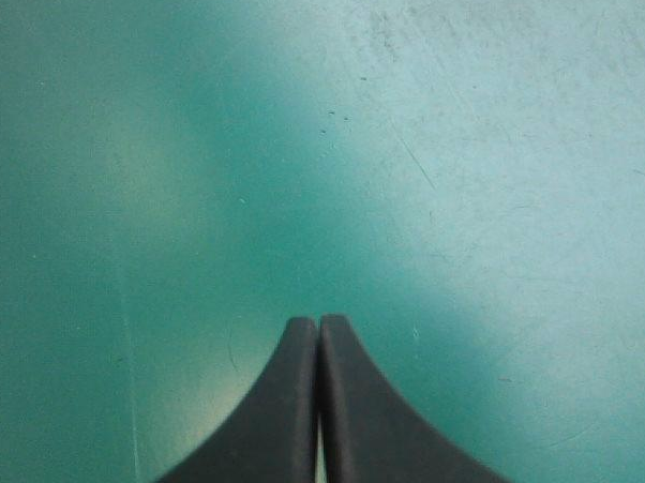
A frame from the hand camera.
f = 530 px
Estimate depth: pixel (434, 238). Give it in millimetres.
Around 314 mm
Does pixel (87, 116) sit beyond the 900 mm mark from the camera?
No
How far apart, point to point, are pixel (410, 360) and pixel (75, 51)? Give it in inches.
Around 13 in
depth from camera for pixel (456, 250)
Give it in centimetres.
Around 31 cm
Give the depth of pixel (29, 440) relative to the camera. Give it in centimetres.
Around 36 cm
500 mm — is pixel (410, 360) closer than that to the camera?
Yes
